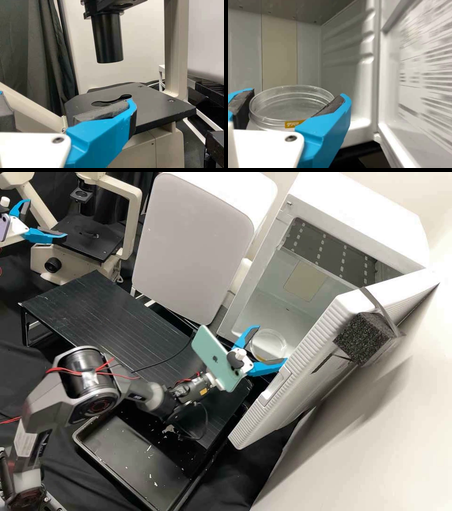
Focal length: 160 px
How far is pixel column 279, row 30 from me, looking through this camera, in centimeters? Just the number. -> 48.0
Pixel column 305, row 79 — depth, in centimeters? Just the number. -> 52.2
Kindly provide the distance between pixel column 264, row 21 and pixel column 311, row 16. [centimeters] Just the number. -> 13.6
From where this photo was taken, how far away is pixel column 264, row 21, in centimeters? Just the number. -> 46.1
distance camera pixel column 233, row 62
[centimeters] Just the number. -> 42.9
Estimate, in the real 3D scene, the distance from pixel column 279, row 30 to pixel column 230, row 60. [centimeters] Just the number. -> 15.7
